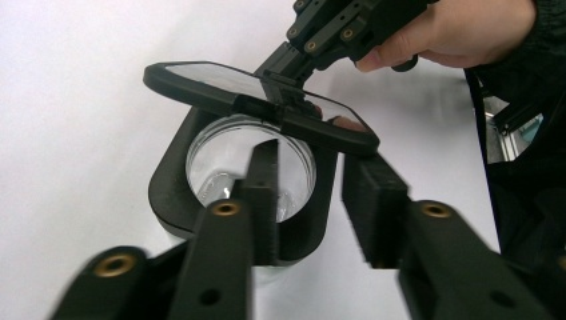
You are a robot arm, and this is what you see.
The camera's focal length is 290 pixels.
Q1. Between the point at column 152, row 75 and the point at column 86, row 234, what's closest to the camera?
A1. the point at column 152, row 75

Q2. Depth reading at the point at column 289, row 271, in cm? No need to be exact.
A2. 19cm

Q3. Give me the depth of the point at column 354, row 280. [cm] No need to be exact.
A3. 19cm

